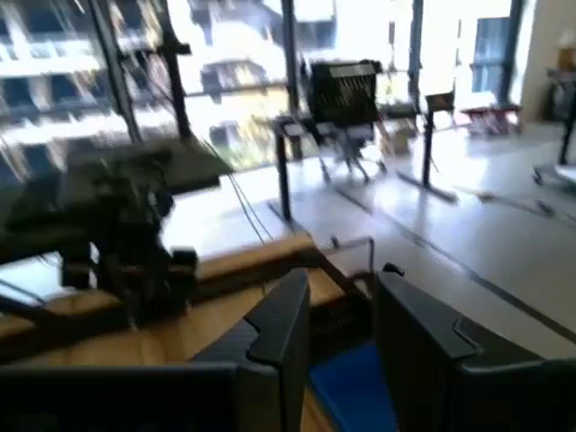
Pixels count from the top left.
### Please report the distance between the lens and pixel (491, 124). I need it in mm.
~4713 mm.

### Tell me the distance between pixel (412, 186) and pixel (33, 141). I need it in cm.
~304.2 cm.

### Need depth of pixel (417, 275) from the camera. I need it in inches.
~88.5 in.

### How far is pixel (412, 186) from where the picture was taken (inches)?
~135.2 in.

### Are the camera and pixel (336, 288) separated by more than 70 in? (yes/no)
No.

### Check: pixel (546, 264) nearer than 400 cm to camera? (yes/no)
Yes.

